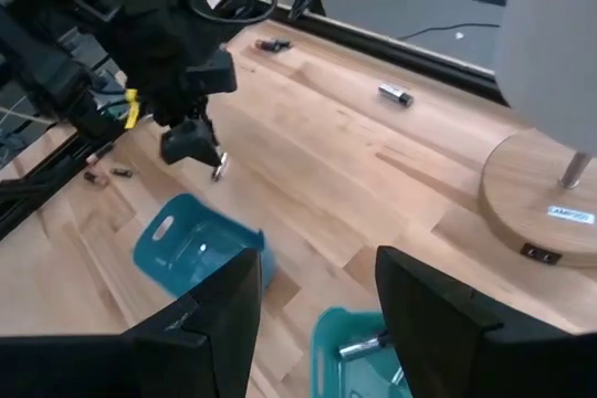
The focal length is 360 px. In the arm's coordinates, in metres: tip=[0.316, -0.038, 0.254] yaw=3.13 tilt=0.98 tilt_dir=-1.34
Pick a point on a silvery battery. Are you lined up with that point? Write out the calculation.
Silvery battery: pixel (363, 346)
Where the gripper would land if lowered straight down: (403, 373)
Error right in the picture: about -0.030 m
Error up in the picture: about 0.022 m
Picture right, in the arm's axes = (cos(yaw), sin(yaw)) = (cos(3.13), sin(3.13)) = (-1.000, 0.012)
Picture up, in the arm's axes = (-sin(yaw), cos(yaw)) = (-0.012, -1.000)
Move = error right * picture right + error up * picture up = -0.030 * (-1.000, 0.012) + 0.022 * (-0.012, -1.000) = (0.030, -0.022) m
Target = tip + move = (0.316, -0.038) + (0.030, -0.022) = (0.346, -0.060) m
Distance to move = sqrt(0.030^2 + (-0.022)^2) = 0.037 m
Lined up (within 0.02 m)? 0.037 >= 0.02, so no
